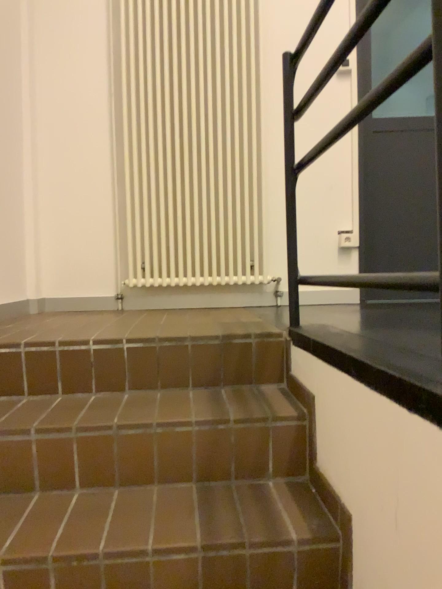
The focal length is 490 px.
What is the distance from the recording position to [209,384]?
5.27 ft

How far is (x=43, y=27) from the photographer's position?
273 cm

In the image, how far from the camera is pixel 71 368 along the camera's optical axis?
1.57 m

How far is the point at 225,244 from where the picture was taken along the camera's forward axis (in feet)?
8.92

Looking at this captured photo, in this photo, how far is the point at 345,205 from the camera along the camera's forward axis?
8.82 ft

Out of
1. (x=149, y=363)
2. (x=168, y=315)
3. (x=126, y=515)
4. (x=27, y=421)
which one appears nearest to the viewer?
(x=126, y=515)

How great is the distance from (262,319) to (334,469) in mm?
863

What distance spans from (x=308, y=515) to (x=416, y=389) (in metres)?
0.56

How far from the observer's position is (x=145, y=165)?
2.68 meters

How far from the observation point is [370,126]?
279 cm

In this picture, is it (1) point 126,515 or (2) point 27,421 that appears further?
(2) point 27,421

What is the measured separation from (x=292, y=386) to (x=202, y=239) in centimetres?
133

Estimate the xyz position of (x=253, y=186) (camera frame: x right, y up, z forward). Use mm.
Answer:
(183, 559, 2688)

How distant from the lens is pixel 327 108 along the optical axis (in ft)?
9.18

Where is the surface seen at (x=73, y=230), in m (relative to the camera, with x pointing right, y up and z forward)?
(-0.83, 0.33, 2.77)

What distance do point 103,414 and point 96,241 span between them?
5.18ft

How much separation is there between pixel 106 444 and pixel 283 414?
491mm

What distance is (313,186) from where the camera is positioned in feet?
8.83

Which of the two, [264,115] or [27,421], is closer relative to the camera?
[27,421]

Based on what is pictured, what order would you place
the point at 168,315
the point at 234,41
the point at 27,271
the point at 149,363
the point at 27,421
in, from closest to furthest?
the point at 27,421
the point at 149,363
the point at 168,315
the point at 27,271
the point at 234,41

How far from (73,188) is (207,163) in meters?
0.77

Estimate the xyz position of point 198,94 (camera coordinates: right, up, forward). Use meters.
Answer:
(-0.12, 1.04, 2.63)

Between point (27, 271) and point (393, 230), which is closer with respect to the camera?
point (27, 271)
